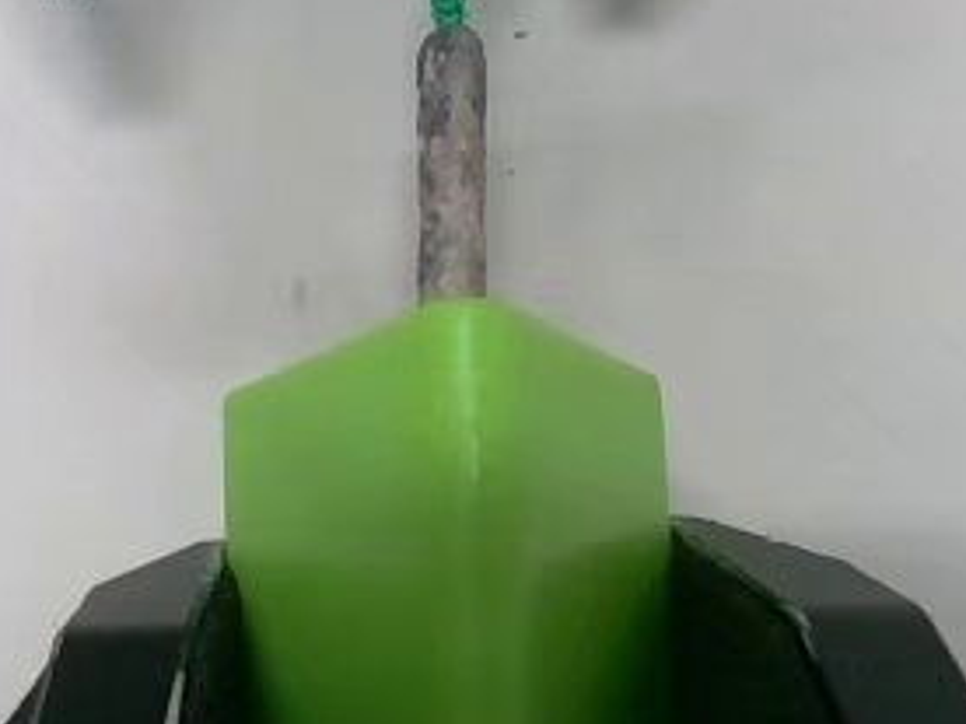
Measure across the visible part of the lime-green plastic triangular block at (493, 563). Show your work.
Real span ≈ 2.9 cm
Edges: (233, 568), (670, 561)
Apparent span = sqrt((670 - 233)^2 + (568 - 561)^2) = 437 px
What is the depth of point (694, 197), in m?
0.109
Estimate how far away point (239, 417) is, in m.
0.096
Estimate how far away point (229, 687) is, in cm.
8.6
